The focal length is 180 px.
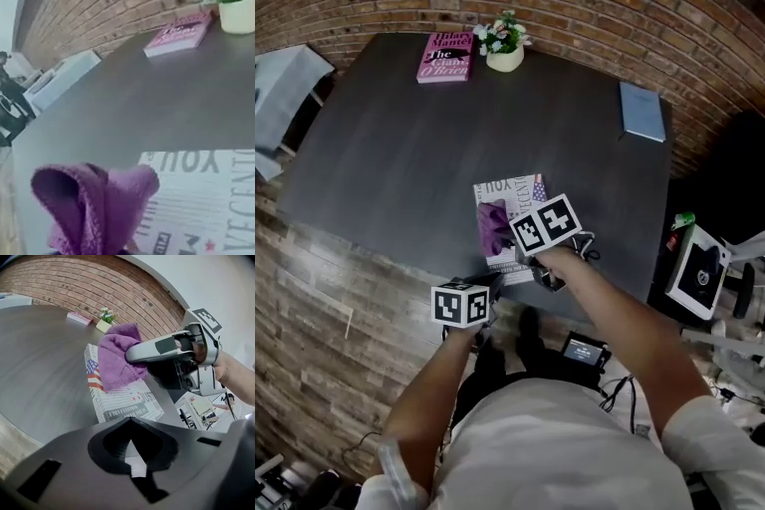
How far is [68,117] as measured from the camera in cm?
53.7

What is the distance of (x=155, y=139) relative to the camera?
0.284 meters

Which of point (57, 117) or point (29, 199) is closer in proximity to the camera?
point (29, 199)

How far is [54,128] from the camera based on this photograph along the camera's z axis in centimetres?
53.4

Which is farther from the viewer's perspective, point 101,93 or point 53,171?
point 101,93

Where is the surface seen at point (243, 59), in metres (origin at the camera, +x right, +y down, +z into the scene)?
(0.226, -0.137, 0.333)

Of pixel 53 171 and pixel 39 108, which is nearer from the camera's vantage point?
pixel 53 171

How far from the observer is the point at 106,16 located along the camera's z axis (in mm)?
976

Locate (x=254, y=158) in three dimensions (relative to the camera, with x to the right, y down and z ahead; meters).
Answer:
(0.115, 0.023, 0.150)

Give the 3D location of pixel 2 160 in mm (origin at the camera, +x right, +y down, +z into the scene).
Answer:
(-2346, 562, 2890)

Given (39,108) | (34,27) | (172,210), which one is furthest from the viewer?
(34,27)

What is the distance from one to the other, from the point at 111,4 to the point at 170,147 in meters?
0.915

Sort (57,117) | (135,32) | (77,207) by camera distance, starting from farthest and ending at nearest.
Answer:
(135,32)
(57,117)
(77,207)

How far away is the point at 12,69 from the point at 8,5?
2274mm

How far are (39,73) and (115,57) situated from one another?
9.836 feet

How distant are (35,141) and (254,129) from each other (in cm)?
56.2

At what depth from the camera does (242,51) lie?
0.358 meters

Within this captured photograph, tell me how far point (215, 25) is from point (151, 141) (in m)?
0.469

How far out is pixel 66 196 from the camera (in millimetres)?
89

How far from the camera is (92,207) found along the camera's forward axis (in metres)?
0.085

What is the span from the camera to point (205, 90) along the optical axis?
0.316 metres

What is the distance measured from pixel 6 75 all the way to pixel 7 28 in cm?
74.2

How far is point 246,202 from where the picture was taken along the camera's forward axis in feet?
0.413
